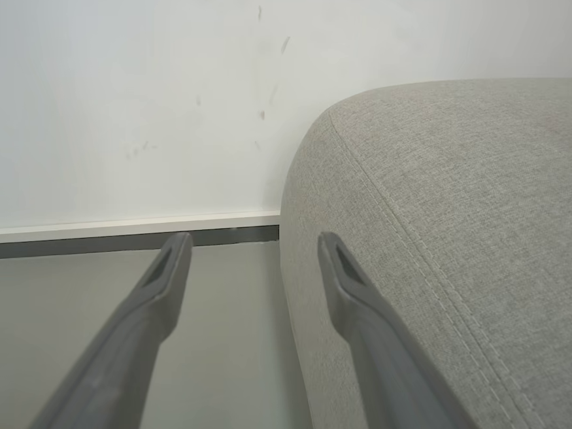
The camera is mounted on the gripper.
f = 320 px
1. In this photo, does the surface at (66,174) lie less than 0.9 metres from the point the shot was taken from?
Yes
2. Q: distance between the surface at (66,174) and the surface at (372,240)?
Approximately 48.8 centimetres
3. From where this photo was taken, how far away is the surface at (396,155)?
Approximately 21.9 centimetres
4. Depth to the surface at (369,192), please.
Approximately 21.2 centimetres
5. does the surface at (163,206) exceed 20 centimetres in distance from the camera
Yes
